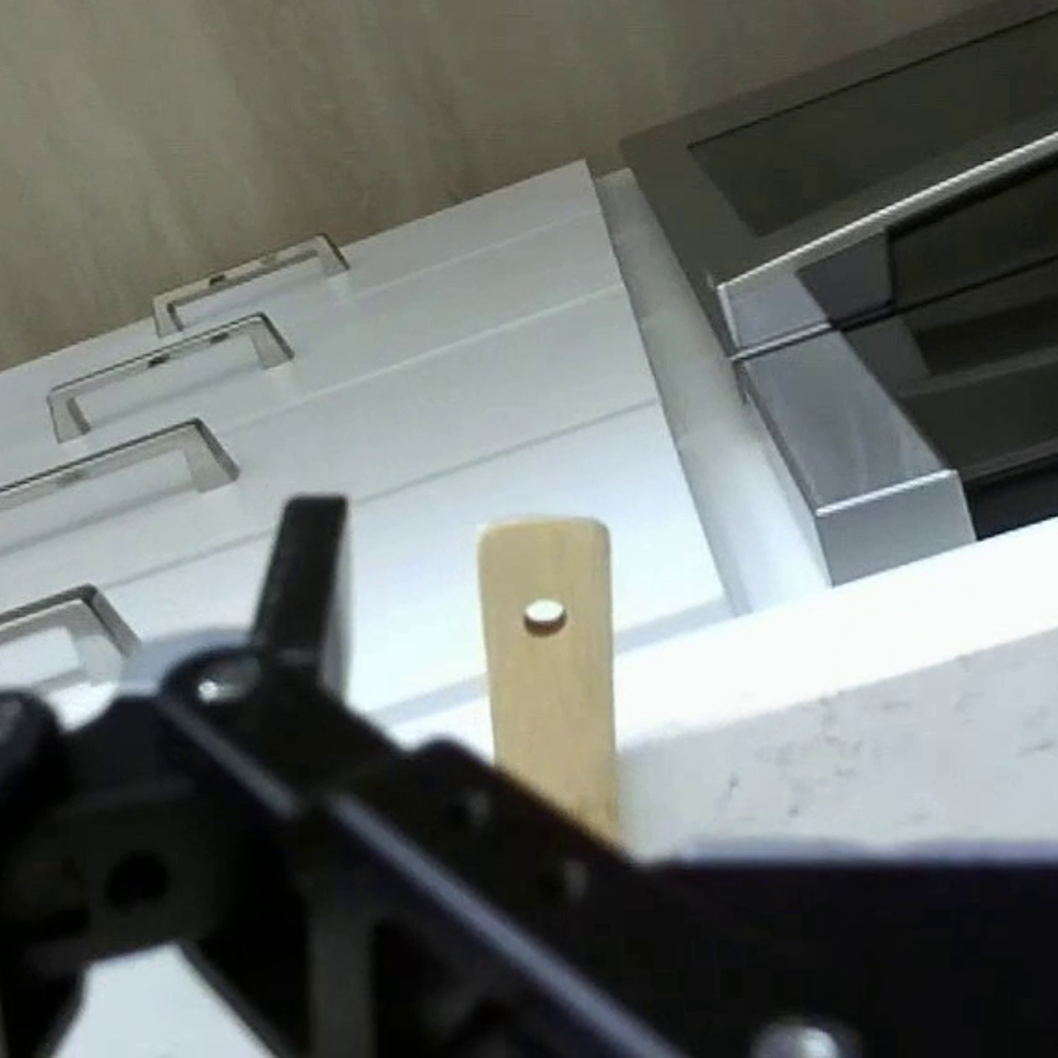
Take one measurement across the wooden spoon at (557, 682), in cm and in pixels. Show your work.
True size: about 2.4 cm
Opposite edges: (487, 685), (613, 680)
Size in pixels = sqrt((613 - 487)^2 + (685 - 680)^2) = 126 px
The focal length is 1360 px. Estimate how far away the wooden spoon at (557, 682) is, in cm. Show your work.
Depth = focal length * true size / size in pixels = 1360 * 2.4 / 126 = 25.9 cm
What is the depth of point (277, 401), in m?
0.717
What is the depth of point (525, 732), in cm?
26.7
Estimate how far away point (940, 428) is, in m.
0.376
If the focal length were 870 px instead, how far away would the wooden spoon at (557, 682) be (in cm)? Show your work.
Depth = focal length * true size / size in pixels = 870 * 2.4 / 126 = 16.6 cm
